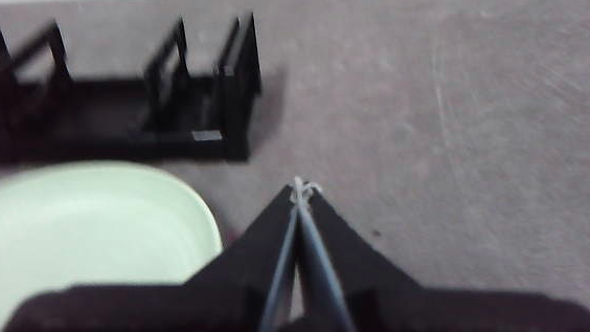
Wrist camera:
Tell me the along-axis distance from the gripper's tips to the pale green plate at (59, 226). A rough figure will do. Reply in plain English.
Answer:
The approach-axis offset between the TCP and the pale green plate is 0.15m.
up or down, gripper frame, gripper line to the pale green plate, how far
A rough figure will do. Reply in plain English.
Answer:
For the arm to point straight at the pale green plate, its up/down shift in the gripper's own frame is 0.12m down.
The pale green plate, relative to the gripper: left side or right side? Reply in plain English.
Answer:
The pale green plate is positioned to the gripper's left.
